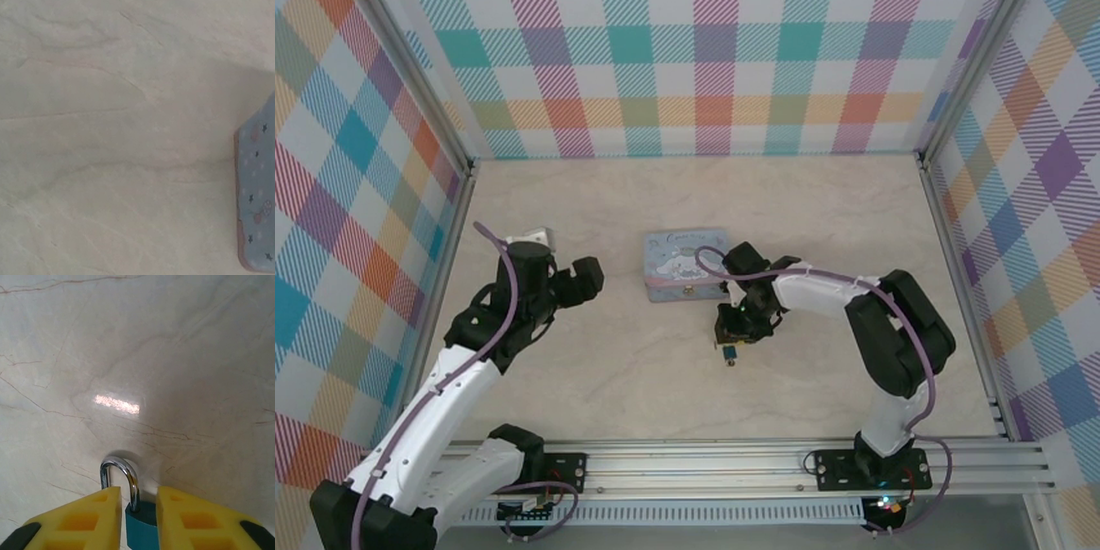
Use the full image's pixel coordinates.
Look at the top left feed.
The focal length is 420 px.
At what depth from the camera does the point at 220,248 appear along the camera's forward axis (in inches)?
12.34

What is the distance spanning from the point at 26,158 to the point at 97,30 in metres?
0.132

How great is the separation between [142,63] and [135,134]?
6.9 centimetres

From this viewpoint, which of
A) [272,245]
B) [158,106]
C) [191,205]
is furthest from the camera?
[158,106]

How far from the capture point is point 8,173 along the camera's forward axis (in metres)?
0.299

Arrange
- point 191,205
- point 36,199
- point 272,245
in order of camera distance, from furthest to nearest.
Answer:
point 191,205, point 36,199, point 272,245

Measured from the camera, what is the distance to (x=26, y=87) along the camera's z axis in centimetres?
32.9

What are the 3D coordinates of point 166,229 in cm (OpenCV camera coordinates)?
(2.2, 6.8, 31.0)

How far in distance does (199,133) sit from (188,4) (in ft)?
0.452

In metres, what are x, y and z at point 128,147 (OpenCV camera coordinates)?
(-0.006, 0.008, 0.330)

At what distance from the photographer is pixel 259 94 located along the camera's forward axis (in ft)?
1.261

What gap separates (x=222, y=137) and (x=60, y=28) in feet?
0.540

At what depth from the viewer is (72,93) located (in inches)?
13.29

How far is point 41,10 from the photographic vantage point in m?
0.362

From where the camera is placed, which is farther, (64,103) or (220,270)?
(64,103)

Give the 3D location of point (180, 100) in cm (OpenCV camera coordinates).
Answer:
(3.8, -3.2, 36.0)

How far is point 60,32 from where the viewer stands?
14.08 inches

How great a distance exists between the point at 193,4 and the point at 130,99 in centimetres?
13.1

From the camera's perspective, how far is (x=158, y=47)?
0.377 m

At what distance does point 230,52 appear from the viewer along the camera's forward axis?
15.59 inches

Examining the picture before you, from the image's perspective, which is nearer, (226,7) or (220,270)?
(220,270)

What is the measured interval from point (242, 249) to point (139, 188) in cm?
9.1

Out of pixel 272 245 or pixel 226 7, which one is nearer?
pixel 272 245
